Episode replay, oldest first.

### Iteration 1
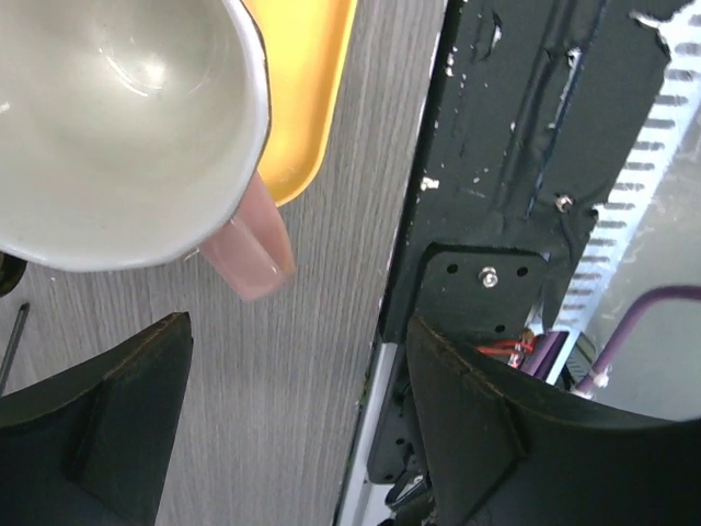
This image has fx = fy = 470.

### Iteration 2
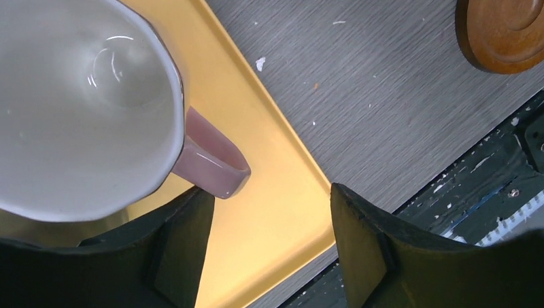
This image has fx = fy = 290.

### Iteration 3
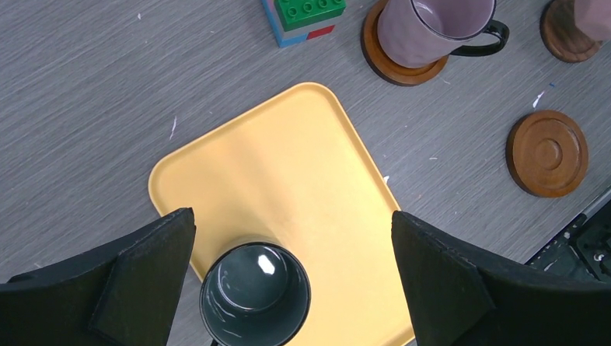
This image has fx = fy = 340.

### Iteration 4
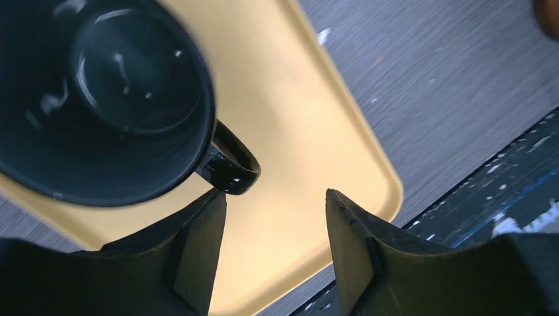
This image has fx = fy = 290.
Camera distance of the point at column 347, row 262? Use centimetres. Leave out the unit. 10.0
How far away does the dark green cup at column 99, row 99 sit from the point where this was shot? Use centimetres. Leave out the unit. 15.5
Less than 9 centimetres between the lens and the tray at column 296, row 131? no
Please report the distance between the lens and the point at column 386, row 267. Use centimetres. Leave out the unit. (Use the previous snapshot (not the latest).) 38.4
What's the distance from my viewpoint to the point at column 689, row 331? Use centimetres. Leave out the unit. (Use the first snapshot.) 32.6
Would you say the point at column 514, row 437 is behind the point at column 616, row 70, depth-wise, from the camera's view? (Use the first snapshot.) no
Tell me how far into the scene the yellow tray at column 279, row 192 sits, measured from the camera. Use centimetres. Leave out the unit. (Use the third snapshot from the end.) 25.0
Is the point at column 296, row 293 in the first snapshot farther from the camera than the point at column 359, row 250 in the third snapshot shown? no
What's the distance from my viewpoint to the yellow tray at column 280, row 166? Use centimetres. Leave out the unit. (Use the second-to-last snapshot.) 36.7
